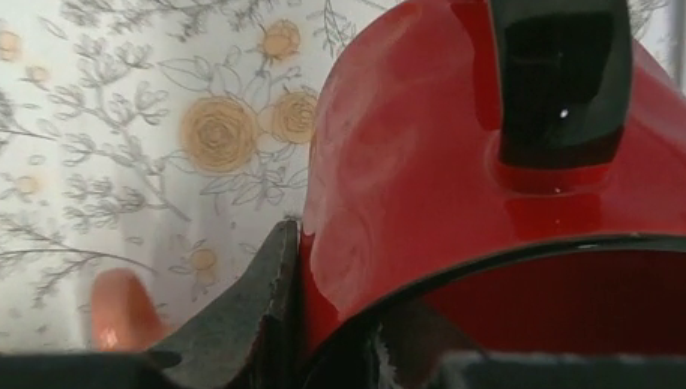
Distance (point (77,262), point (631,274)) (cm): 27.0
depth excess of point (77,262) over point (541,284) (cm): 18.2
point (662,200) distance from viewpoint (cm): 8.9
